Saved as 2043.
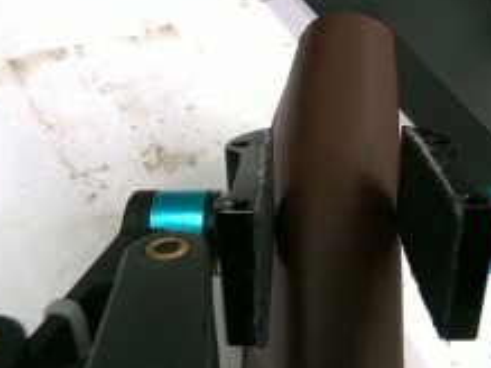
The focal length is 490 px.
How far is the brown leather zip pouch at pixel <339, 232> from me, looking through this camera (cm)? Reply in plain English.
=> Roughly 9.2 centimetres.
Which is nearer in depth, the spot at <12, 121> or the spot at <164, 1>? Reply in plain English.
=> The spot at <12, 121> is closest.
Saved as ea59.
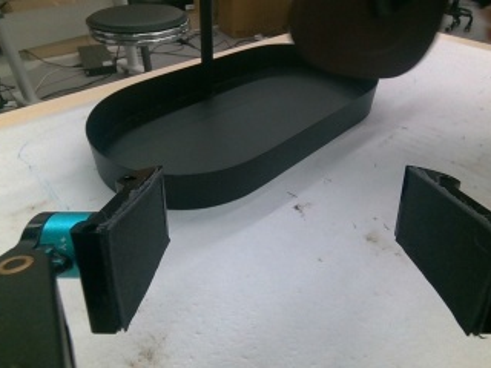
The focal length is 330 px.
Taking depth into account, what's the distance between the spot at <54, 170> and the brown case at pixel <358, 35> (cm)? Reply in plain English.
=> approx 24.5 centimetres
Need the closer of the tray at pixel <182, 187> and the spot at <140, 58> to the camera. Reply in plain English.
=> The tray at pixel <182, 187> is the nearer one.
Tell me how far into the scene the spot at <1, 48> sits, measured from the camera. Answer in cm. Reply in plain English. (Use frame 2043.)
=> It's about 21.6 centimetres away.
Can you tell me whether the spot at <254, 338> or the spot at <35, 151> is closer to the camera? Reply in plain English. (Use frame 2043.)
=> Pretty sure it's the spot at <254, 338>.
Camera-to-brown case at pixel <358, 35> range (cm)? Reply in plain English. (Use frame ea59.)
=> Roughly 23.1 centimetres.
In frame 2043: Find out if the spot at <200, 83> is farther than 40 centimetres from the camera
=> no
